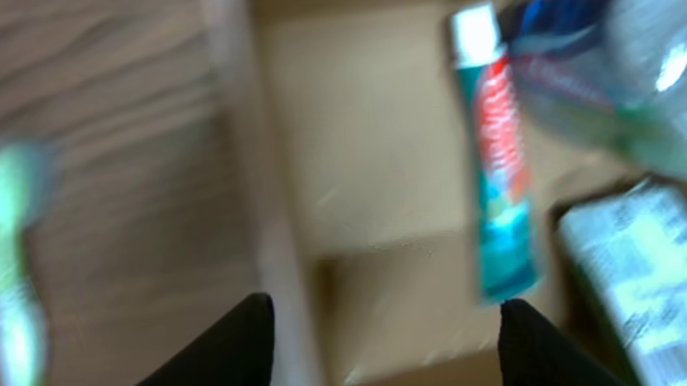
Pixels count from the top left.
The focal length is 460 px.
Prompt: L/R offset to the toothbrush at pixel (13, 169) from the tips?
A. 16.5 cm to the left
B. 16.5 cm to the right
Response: A. 16.5 cm to the left

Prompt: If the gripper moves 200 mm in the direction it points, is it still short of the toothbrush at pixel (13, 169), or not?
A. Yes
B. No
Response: B. No

